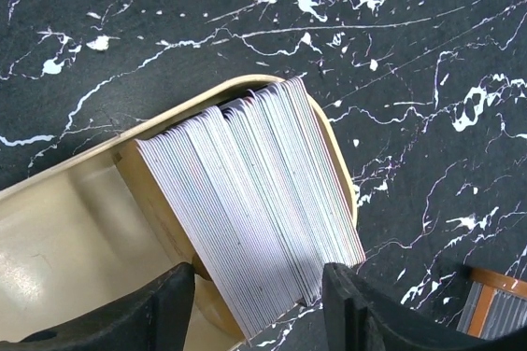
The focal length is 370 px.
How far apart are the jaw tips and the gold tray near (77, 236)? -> Straight-line range from the fingertips to the gold tray: 8.5 cm.
